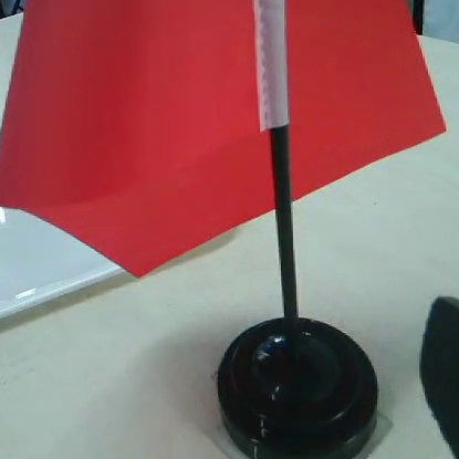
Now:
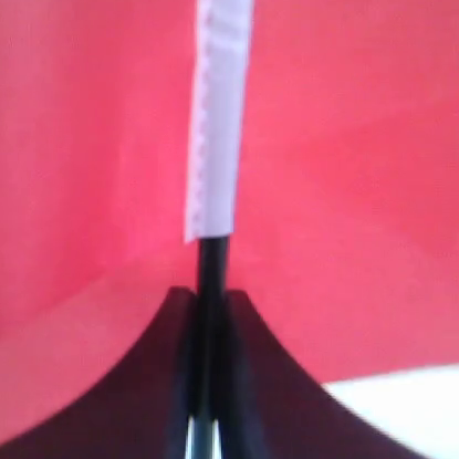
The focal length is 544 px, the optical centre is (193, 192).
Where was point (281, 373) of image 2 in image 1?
on the gripper
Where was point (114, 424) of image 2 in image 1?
on the gripper
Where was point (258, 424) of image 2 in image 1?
on the gripper
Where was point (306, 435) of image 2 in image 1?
on the gripper
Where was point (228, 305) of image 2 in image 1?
on the gripper
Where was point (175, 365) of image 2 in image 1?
on the gripper
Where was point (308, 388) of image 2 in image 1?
on the gripper
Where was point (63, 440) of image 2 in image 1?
on the gripper
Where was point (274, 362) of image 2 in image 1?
on the gripper
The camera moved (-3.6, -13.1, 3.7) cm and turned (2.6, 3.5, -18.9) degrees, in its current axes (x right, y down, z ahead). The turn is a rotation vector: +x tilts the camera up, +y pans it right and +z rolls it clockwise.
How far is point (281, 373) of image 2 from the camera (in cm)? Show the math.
In image 1: it moves with the camera, so can't triangulate
Depth ≈ 8.2 cm
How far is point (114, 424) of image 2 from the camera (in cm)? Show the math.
In image 1: it moves with the camera, so can't triangulate
Depth ≈ 6.5 cm
